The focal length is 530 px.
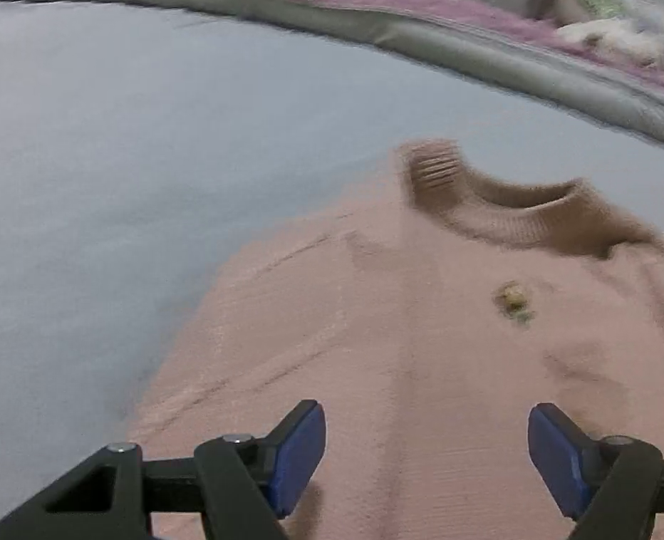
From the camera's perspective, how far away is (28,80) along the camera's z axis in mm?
555

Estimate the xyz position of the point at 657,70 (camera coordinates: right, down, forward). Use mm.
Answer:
(693, -453, 946)

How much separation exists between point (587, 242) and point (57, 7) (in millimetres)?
1046

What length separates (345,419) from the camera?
215mm

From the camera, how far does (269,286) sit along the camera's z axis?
0.269m

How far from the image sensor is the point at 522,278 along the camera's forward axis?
383mm

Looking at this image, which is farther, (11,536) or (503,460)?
(503,460)

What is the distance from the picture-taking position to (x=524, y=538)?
209 millimetres

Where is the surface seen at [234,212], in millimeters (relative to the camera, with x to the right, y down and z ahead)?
(-74, -43, 397)

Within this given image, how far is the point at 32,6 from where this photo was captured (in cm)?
88.5

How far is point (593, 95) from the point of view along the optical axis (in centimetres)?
86.0

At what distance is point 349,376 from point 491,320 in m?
0.145

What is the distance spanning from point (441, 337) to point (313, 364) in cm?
10.7

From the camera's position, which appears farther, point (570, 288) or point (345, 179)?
point (345, 179)

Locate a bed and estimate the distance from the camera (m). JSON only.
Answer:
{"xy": [65, 165], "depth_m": 0.411}

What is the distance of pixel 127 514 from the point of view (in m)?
0.073

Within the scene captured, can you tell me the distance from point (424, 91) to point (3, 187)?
59.9cm

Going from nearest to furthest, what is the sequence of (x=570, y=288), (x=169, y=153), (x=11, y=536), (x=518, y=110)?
(x=11, y=536), (x=570, y=288), (x=169, y=153), (x=518, y=110)
